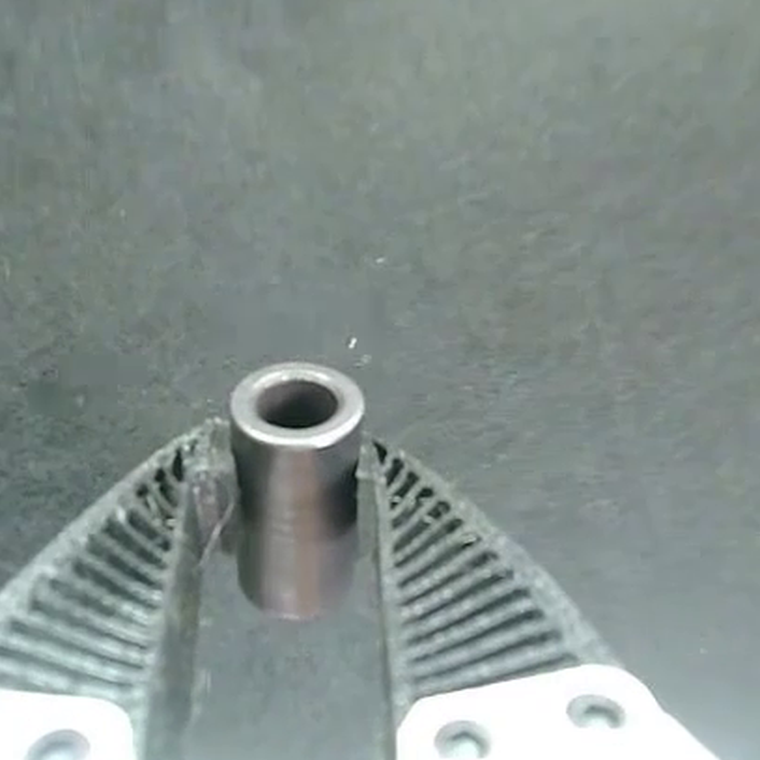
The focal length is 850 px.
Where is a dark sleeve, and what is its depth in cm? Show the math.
Position in the image: (294, 512)
Edge pixels: (297, 363), (297, 619)
Size in the image = 619 - 363 = 256 px
True size ≈ 4.0 cm
Distance from the camera = focal length · true size / size in the image = 850 · 4.0 / 256 = 13.3 cm
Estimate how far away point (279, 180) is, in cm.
18.4
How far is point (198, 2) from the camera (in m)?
0.191
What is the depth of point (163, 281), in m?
0.172
